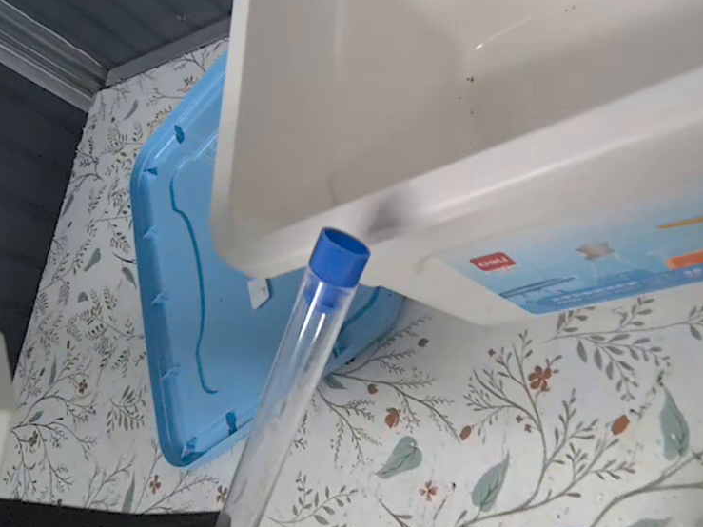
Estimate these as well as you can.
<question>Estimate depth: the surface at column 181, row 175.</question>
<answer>About 62.5 centimetres</answer>
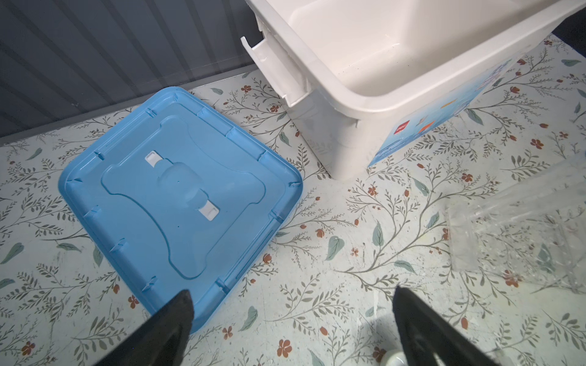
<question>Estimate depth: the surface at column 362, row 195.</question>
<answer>About 29.8 centimetres</answer>
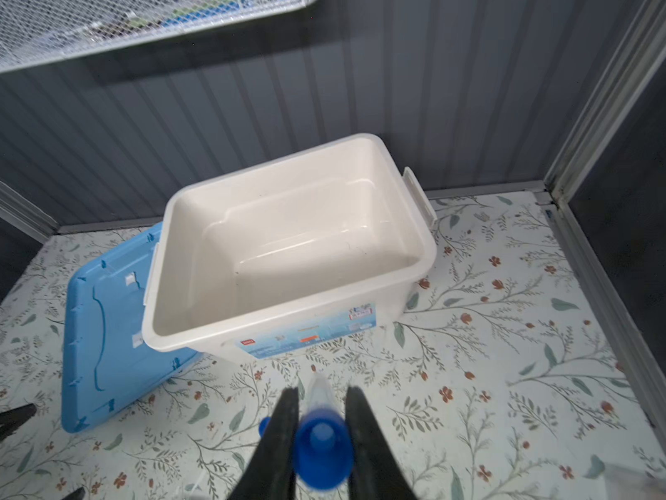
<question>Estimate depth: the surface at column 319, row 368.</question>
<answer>About 41.3 centimetres</answer>
